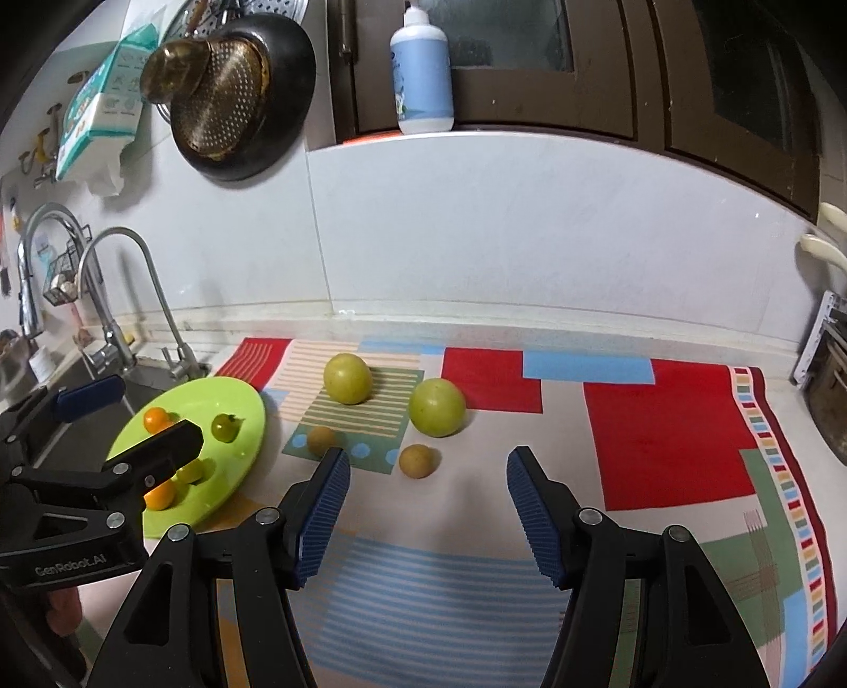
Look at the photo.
Operator: Looking at the gripper camera image, is the green tomato located at (436,402) wider than 70mm?
Robot: No.
Operator: The orange located at (165,493) is the goal; which way does the chrome tap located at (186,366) move relative to the camera: farther or closer?
Robot: Closer.
Operator: Seen from the wrist camera, is moving the chrome tap toward the green tomato located at (436,402) a move to the right or to the left?
Robot: Right.
Operator: Relative to where the orange located at (165,493) is in the frame, is the chrome tap up or down?
Robot: Up.
